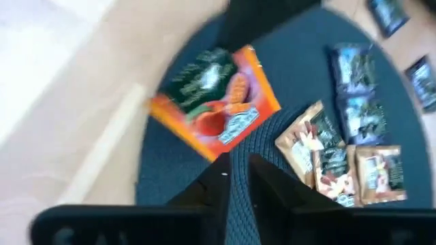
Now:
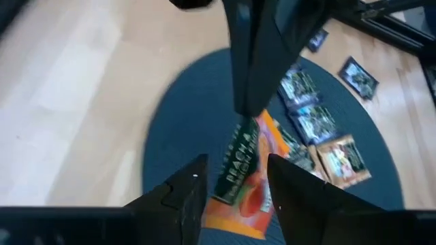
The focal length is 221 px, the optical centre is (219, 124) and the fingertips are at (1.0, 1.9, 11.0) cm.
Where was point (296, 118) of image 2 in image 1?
[344, 108]
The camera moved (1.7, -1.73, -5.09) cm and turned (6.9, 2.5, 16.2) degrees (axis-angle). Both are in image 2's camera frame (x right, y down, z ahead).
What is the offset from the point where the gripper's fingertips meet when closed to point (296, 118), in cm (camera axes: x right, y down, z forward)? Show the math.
Same point in image 1: (344, 108)
Lens distortion: small
Corrected for the turn = (344, 108) rotated by (-6.9, -2.5, -16.2) degrees = (325, 103)
Disparity in x = 325 - 296 = 29 px
Pixels from centre = 325 - 219 = 106 px
Depth = (focal length * move right - pixels from centre * move ahead) / disparity = (221 * 1.7 - 106 * (-5.09)) / 29 = (375.7 - (-539.54)) / 29 = 915.24 / 29 = 31.6 cm
Right of the camera = (x - centre x) * depth / focal length = (296 - 219) * 31.6 / 221 = 11.0 cm
Down from the camera = (y - centre y) * depth / focal length = (118 - 124) * 31.6 / 221 = -0.9 cm
Offset = (right, down, depth) - fingertips = (11.0, -0.9, 31.6) - (1.0, 1.9, 11.0) = (10.0, -2.8, 20.6) cm
Between the fingers? no
